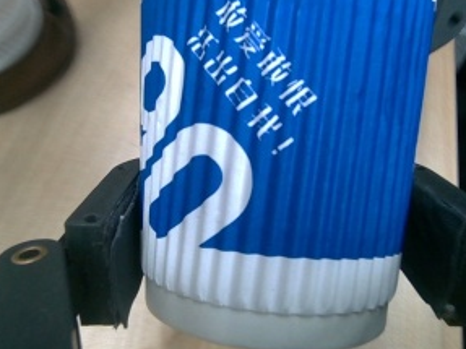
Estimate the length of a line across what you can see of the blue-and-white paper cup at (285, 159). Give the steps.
Actual size: about 5.0 cm
Edge pixels: (142, 159), (413, 159)
Size in the image = 413 - 142 = 271 px
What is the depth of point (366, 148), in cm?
5.7
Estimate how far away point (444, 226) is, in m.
0.07
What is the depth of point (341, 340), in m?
0.06
